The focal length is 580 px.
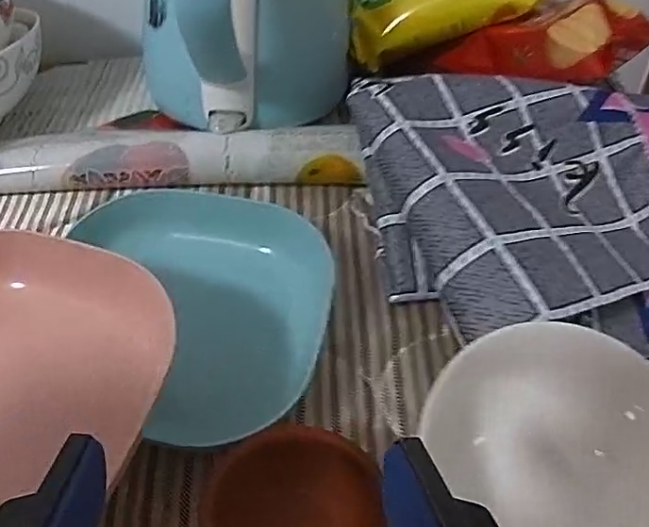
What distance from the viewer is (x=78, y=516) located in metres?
0.09

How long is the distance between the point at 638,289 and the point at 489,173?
97 mm

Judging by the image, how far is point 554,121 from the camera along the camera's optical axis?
1.025 ft

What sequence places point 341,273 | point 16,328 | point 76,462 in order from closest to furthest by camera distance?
point 76,462 → point 16,328 → point 341,273

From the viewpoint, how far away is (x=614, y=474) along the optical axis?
21.2cm

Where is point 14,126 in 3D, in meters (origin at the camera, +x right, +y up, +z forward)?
(-0.237, 0.111, 0.397)

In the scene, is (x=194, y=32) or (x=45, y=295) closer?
(x=45, y=295)

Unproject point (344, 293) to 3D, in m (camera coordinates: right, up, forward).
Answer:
(0.011, -0.016, 0.303)

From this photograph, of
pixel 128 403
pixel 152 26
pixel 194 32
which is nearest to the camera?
pixel 128 403

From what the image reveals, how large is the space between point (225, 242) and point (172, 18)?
147 millimetres

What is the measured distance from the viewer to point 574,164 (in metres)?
0.31

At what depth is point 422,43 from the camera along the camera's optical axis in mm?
391

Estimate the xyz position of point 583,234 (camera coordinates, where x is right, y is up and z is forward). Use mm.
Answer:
(133, 16, 277)

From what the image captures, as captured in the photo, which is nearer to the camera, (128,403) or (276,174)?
(128,403)

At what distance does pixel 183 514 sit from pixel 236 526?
1.30 inches

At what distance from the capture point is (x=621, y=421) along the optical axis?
0.22 meters

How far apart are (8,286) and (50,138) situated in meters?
0.16

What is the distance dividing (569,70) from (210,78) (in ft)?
0.71

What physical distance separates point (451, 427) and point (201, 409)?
11.1cm

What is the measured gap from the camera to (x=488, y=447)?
22.1cm

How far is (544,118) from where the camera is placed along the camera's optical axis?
1.026 ft

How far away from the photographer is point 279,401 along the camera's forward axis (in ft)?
0.79
